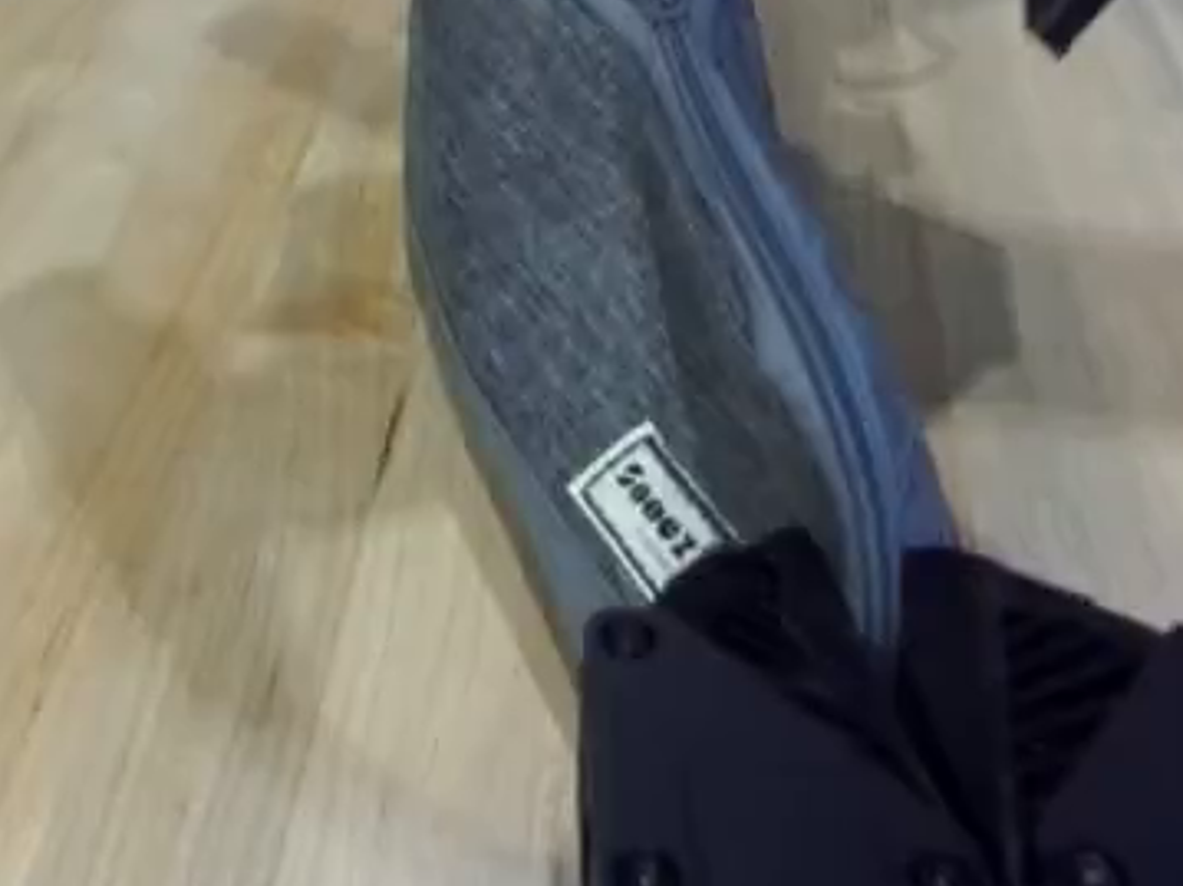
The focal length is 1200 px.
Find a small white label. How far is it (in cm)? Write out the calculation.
Location: (657, 505)
Edges: (603, 541), (688, 478)
Apparent size = √((688 - 603)² + (541 - 478)²) = 106 px
Physical size ≈ 2.0 cm
Depth = focal length · physical size / apparent size = 1200 · 2.0 / 106 = 22.6 cm
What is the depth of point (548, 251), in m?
0.242
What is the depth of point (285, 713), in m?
0.241
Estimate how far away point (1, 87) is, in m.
0.389
